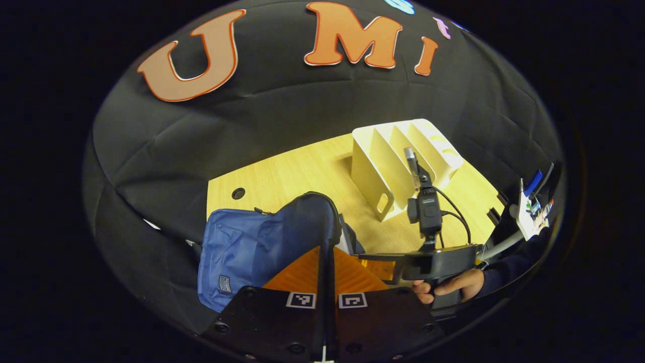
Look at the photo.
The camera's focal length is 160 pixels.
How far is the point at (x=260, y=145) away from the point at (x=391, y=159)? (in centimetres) 46.9 cm
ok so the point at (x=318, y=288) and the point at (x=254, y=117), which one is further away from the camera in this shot the point at (x=254, y=117)
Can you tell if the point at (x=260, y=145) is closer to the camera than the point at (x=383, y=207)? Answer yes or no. no
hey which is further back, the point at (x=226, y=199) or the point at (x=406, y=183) the point at (x=226, y=199)
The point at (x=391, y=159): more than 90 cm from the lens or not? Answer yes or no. no
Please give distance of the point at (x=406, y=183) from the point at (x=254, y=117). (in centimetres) 51.7 cm
